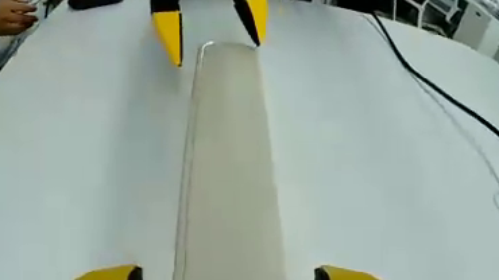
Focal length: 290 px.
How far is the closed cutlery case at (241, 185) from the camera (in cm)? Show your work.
Actual size ≈ 6.6 cm
Edges: (181, 185), (275, 185)
Size in pixels = 275 − 181 = 94 px
Distance from the camera = focal length × actual size ÷ size in pixels = 290 × 6.6 ÷ 94 = 20.4 cm
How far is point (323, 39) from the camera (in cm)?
37.3
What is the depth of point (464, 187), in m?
0.218
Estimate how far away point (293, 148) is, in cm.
22.5
